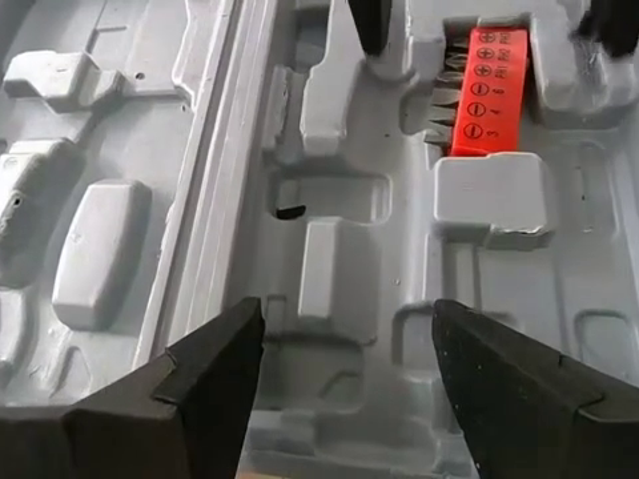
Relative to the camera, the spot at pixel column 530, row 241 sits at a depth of 108 millimetres.
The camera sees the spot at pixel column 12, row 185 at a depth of 128 millimetres.
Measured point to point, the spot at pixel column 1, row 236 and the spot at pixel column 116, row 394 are 95 millimetres apart.
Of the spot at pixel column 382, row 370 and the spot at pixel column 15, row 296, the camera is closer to the spot at pixel column 382, row 370.
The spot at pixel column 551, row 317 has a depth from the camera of 106 millimetres.
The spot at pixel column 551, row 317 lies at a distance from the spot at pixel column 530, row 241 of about 19 millimetres.
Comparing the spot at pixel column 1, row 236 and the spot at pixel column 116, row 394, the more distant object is the spot at pixel column 1, row 236.
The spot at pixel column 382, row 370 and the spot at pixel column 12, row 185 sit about 122 millimetres from each other.
